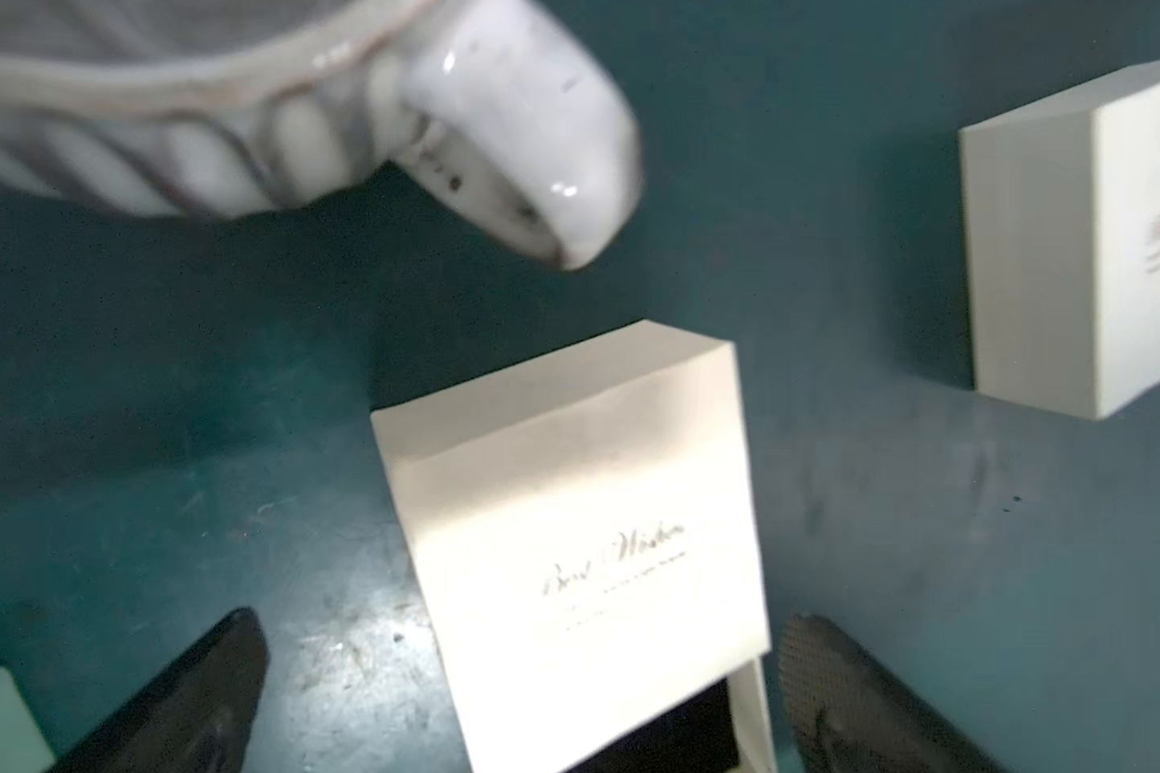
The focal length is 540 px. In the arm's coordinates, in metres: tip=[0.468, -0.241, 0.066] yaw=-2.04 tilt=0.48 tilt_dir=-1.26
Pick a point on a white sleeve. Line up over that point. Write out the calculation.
White sleeve: at (580, 543)
Spot straight below the gripper: (511, 613)
Offset right in the picture ≈ 0.015 m
Offset up in the picture ≈ 0.011 m
Picture right, in the arm's axes = (cos(yaw), sin(yaw)) = (cos(-2.04), sin(-2.04)) = (-0.452, -0.892)
Picture up, in the arm's axes = (-sin(yaw), cos(yaw)) = (0.892, -0.452)
Move = offset right · picture right + offset up · picture up = 0.015 · (-0.452, -0.892) + 0.011 · (0.892, -0.452) = (0.003, -0.018) m
Goal = tip + move = (0.468, -0.241) + (0.003, -0.018) = (0.471, -0.259) m
Length of the move = √(0.003² + (-0.018)²) = 0.018 m
Lined up before the move (within 0.02 m)? 0.018 < 0.02, so yes
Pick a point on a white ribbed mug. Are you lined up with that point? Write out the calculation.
White ribbed mug: at (181, 84)
Spot straight below the gripper: (511, 613)
Offset right in the picture ≈ -0.041 m
Offset up in the picture ≈ 0.078 m
Picture right, in the arm's axes = (cos(yaw), sin(yaw)) = (cos(-2.04), sin(-2.04)) = (-0.452, -0.892)
Picture up, in the arm's axes = (-sin(yaw), cos(yaw)) = (0.892, -0.452)
Move = offset right · picture right + offset up · picture up = -0.041 · (-0.452, -0.892) + 0.078 · (0.892, -0.452) = (0.088, 0.001) m
Goal = tip + move = (0.468, -0.241) + (0.088, 0.001) = (0.556, -0.240) m
Length of the move = √(0.088² + 0.001²) = 0.088 m
Lined up (within 0.02 m)? 0.088 ≥ 0.02, so no
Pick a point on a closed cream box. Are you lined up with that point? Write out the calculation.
Closed cream box: at (1131, 227)
Spot straight below the gripper: (511, 613)
Offset right in the picture ≈ 0.187 m
Offset up in the picture ≈ 0.072 m
Picture right, in the arm's axes = (cos(yaw), sin(yaw)) = (cos(-2.04), sin(-2.04)) = (-0.452, -0.892)
Picture up, in the arm's axes = (-sin(yaw), cos(yaw)) = (0.892, -0.452)
Move = offset right · picture right + offset up · picture up = 0.187 · (-0.452, -0.892) + 0.072 · (0.892, -0.452) = (-0.020, -0.199) m
Goal = tip + move = (0.468, -0.241) + (-0.020, -0.199) = (0.448, -0.440) m
Length of the move = √((-0.020)² + (-0.199)²) = 0.200 m
Lined up (within 0.02 m)? 0.200 ≥ 0.02, so no
